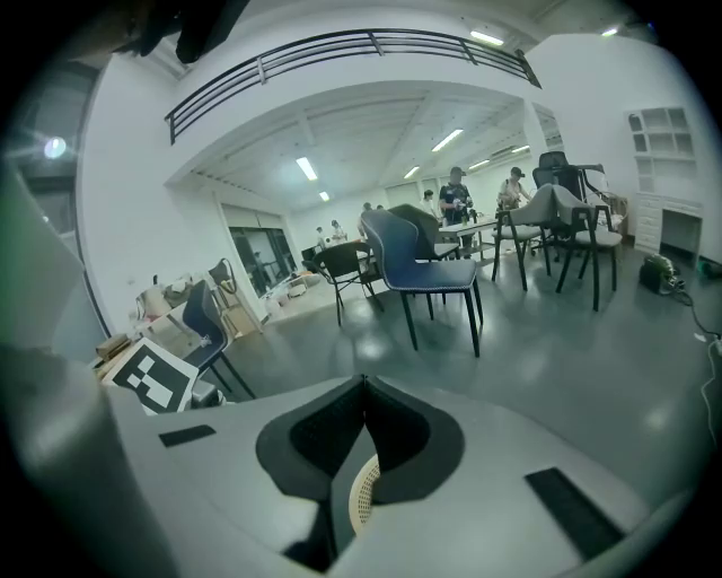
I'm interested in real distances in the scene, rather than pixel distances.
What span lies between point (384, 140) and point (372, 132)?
502mm

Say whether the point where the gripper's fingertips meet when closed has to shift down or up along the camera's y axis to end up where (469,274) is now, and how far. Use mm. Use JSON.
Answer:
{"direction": "up", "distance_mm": 129}

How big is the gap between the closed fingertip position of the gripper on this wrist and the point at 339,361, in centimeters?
118.4

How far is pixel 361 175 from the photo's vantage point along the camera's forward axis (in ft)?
14.850

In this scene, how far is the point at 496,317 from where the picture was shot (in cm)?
103.4

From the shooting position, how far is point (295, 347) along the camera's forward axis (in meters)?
1.566

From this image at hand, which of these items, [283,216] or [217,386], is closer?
[217,386]

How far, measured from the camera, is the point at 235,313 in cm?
225.2

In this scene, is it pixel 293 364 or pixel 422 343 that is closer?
pixel 422 343

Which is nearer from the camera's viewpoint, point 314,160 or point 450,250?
point 450,250

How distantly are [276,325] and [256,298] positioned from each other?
139.9 cm

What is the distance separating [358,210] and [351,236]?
839mm

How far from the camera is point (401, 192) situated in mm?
4859

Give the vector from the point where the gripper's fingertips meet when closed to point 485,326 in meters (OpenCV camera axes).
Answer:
(0.842, 0.197, 0.898)

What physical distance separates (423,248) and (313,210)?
15.858 feet

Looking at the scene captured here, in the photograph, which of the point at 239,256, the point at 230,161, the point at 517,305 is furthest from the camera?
the point at 239,256

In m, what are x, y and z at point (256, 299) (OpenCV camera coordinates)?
(-2.250, 0.198, 3.230)

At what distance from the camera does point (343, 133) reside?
2584 millimetres

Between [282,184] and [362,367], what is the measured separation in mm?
4886

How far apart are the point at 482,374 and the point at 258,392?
1.486m

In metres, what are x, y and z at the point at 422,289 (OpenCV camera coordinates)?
(0.282, -0.004, 0.788)

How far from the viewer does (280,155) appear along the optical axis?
2.626 meters

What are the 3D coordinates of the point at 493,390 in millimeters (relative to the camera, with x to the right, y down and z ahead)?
(605, 464, 608)

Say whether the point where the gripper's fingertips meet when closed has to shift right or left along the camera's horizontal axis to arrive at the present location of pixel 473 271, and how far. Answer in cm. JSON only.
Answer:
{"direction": "right", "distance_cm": 57.0}

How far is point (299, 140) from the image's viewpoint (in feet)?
7.863

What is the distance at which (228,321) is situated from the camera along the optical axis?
7.046ft

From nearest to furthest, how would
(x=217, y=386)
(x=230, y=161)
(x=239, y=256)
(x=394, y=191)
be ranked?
1. (x=217, y=386)
2. (x=230, y=161)
3. (x=239, y=256)
4. (x=394, y=191)
